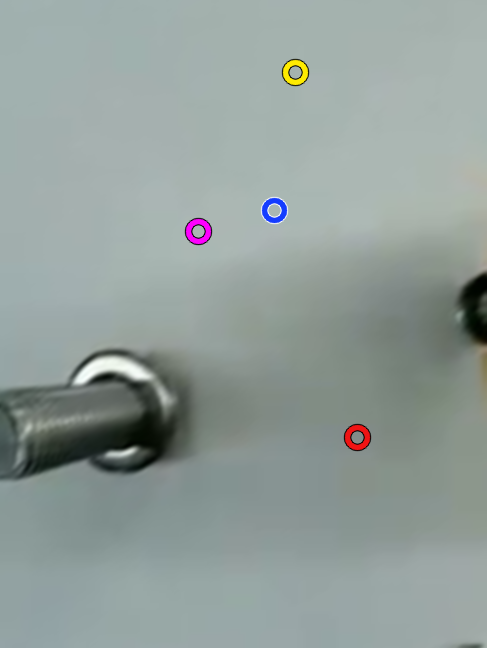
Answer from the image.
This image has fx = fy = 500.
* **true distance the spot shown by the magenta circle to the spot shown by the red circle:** 3.1 inches
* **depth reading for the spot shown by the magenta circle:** 6.1 inches
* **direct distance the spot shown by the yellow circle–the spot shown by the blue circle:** 1.9 inches
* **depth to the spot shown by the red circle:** 5.4 inches
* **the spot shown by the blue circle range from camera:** 5.8 inches
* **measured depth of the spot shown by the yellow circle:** 5.8 inches
